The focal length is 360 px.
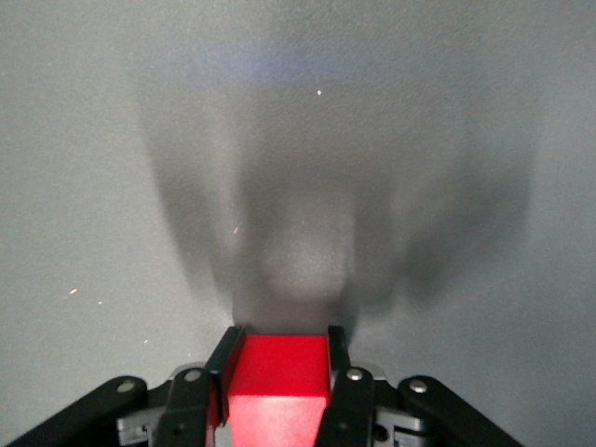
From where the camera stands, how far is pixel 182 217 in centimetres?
14.0

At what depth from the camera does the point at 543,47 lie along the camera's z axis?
4.49 inches

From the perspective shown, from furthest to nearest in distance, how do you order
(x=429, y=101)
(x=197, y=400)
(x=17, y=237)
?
(x=17, y=237), (x=429, y=101), (x=197, y=400)

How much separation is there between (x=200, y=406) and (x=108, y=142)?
97mm

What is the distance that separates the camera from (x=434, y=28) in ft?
0.37

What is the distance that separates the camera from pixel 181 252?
0.14m

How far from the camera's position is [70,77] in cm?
12.4

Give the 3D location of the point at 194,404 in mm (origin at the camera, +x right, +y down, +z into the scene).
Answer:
(-29, 48, 96)

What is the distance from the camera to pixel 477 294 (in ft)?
0.47

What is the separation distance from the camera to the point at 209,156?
0.431 feet

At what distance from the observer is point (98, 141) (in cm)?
13.1

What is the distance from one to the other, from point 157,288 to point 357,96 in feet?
0.36

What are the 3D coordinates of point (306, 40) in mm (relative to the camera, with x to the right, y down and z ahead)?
(2, -60, 117)

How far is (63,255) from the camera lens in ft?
0.48

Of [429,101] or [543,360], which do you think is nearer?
[429,101]

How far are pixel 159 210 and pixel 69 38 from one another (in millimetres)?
65

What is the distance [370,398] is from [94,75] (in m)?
0.14

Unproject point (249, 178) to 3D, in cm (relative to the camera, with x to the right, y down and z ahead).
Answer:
(-1.9, -1.7, 13.3)

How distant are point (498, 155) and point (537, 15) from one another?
0.144 ft

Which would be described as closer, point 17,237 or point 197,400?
point 197,400

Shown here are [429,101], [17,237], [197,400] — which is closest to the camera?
[197,400]

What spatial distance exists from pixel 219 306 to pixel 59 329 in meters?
0.08

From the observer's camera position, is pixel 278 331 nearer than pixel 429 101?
No
